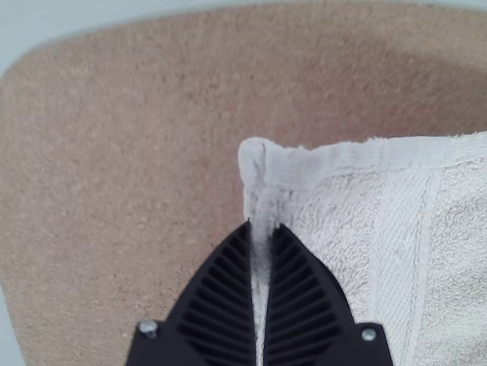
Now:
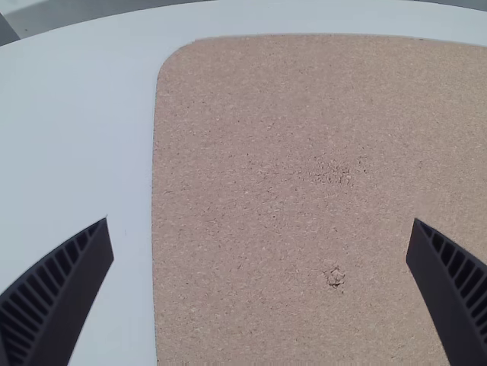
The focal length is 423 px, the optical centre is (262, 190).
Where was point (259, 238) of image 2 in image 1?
out of view
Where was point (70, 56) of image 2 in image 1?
out of view
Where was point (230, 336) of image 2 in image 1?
out of view
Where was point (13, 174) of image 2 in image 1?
out of view
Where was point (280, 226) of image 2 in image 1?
out of view
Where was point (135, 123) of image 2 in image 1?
out of view
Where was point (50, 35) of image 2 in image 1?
out of view
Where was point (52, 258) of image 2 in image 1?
on the gripper
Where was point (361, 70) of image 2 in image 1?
[312, 90]
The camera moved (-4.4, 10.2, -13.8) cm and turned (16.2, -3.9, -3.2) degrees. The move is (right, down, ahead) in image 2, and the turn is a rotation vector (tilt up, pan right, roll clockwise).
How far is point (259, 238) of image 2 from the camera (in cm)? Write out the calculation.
Same point in image 1: out of view, so can't triangulate
Depth ~ 27.5 cm
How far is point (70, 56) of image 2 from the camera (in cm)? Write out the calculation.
Same point in image 1: out of view, so can't triangulate
Depth ~ 32.0 cm
